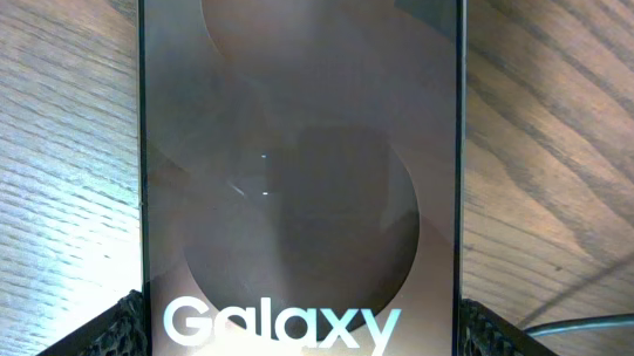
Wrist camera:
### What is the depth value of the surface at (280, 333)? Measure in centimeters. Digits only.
8.8

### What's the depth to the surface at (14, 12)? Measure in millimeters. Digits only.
102

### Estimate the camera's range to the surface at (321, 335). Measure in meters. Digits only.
0.089

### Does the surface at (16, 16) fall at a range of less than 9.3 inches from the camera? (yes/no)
yes

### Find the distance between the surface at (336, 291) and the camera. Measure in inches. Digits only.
3.5

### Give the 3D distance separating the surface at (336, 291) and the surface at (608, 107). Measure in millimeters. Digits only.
134

